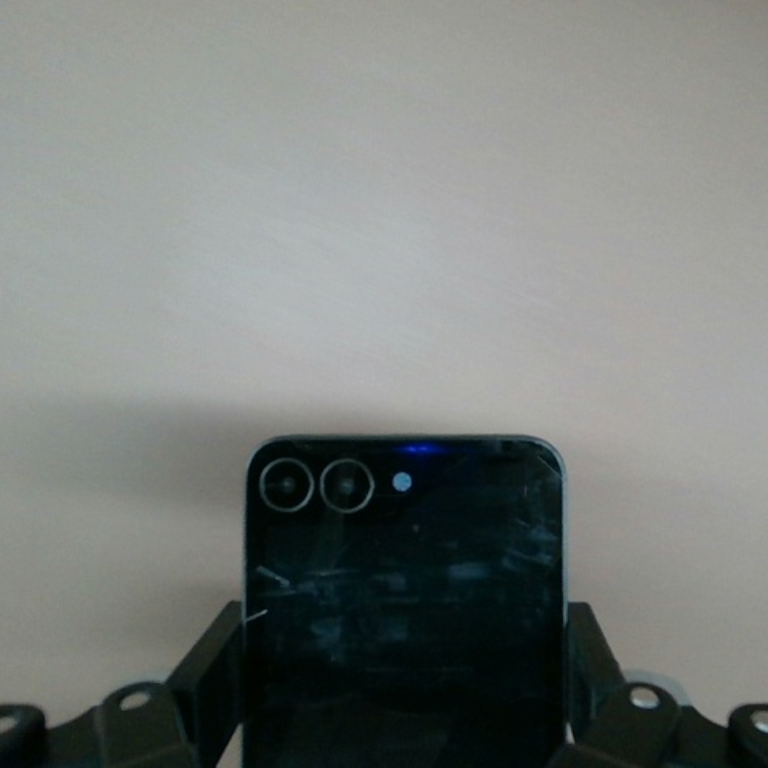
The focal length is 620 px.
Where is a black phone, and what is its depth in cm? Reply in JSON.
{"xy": [404, 600], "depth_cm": 13.2}
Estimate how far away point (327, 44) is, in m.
0.221
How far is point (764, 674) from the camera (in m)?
0.260
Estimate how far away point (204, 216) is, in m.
0.218
